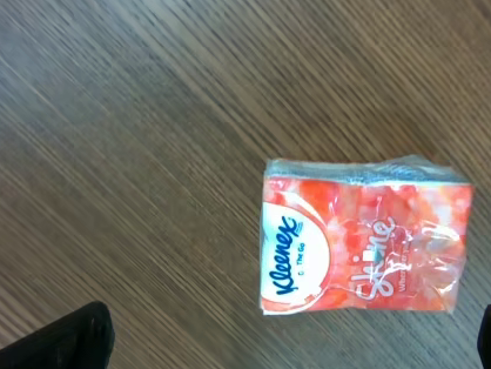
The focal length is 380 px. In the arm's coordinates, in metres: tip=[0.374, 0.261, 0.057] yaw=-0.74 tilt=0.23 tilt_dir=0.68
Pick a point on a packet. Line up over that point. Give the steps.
Packet: at (363, 222)
Where the gripper would land: (292, 266)
Gap right in the image ≈ 0.023 m
Gap up in the image ≈ 0.015 m
Image right, in the arm's axes = (cos(yaw), sin(yaw)) = (cos(-0.74), sin(-0.74)) = (0.738, -0.674)
Image up, in the arm's axes = (-sin(yaw), cos(yaw)) = (0.674, 0.738)
Move = gap right × image right + gap up × image up = 0.023 × (0.738, -0.674) + 0.015 × (0.674, 0.738) = (0.027, -0.004) m
Goal = tip + move = (0.374, 0.261) + (0.027, -0.004) = (0.401, 0.257) m
Distance to move = √(0.027² + (-0.004)²) = 0.027 m
Lined up already (within 0.02 m)? 0.027 ≥ 0.02, so no
